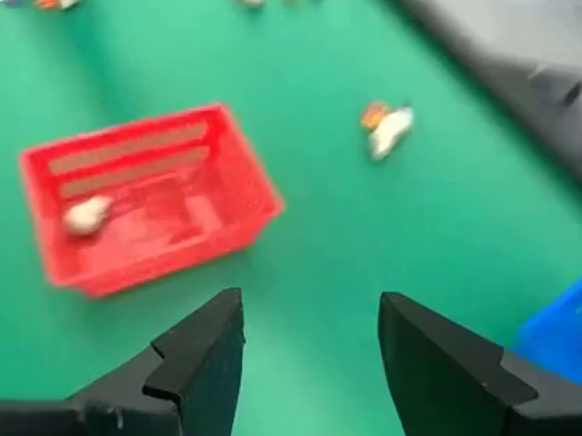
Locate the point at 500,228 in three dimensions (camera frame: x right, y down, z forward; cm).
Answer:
(19.0, 1.0, 42.1)

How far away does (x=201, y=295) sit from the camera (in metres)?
0.341

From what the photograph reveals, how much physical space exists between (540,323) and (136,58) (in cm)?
43.3

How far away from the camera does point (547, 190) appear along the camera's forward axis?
0.462m

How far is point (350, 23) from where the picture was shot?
1.842ft

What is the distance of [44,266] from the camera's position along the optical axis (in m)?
0.329

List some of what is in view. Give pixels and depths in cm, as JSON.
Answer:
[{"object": "whitish trinket", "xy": [85, 217], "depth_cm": 33.3}]

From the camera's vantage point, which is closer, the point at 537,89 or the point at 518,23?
the point at 537,89

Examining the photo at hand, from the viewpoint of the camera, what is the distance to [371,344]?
1.120 feet

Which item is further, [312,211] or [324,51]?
[324,51]

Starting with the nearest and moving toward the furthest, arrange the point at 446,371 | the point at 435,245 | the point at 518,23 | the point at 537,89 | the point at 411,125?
1. the point at 446,371
2. the point at 435,245
3. the point at 411,125
4. the point at 537,89
5. the point at 518,23

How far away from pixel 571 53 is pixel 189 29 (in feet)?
7.767

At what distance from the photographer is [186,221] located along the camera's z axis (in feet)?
1.209

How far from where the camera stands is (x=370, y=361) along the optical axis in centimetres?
33.4

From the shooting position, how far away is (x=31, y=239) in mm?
339

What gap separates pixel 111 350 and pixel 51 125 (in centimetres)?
21.9

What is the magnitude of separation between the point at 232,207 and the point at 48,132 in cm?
18.0

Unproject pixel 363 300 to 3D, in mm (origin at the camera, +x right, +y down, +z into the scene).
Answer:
(57, 66, 362)
